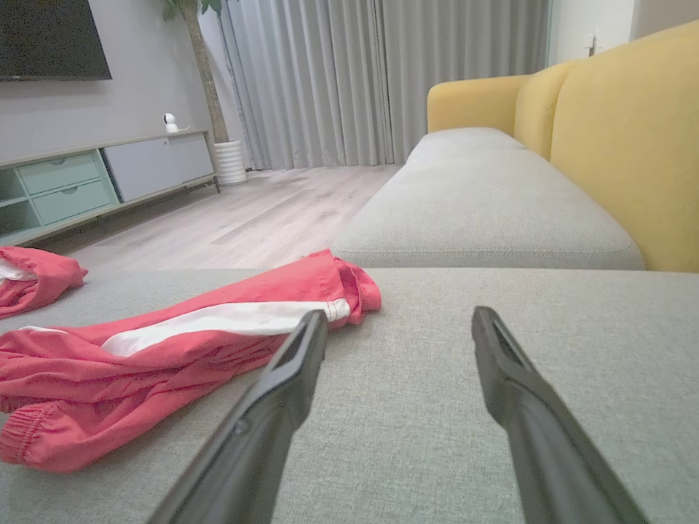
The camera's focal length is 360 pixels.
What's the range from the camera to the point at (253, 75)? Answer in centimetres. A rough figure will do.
Roughly 382 centimetres.

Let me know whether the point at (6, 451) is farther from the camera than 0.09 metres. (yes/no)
Yes.

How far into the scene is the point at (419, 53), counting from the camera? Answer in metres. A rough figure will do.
Roughly 3.32 metres.

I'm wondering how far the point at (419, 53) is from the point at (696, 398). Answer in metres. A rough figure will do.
Roughly 3.72 metres.

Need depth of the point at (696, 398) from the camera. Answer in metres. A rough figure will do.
Roughly 0.19 metres.

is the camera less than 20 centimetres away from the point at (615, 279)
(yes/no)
No.

